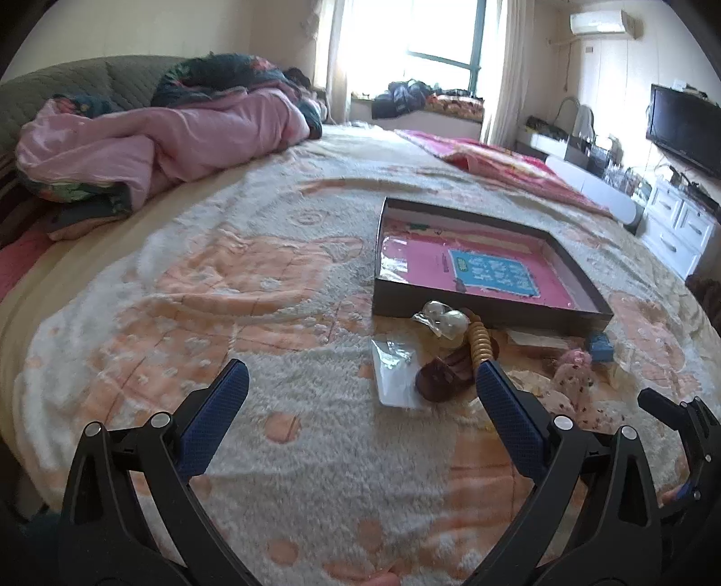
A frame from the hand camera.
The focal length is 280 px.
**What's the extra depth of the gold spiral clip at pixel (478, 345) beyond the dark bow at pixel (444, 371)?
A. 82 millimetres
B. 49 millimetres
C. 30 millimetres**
C

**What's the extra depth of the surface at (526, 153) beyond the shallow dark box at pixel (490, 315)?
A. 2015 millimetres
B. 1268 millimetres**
A

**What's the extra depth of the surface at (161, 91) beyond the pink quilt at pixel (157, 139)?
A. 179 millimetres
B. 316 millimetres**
A

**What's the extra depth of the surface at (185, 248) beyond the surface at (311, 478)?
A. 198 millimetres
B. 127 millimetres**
A

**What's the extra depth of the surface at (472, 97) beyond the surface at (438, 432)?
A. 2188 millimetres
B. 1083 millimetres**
A

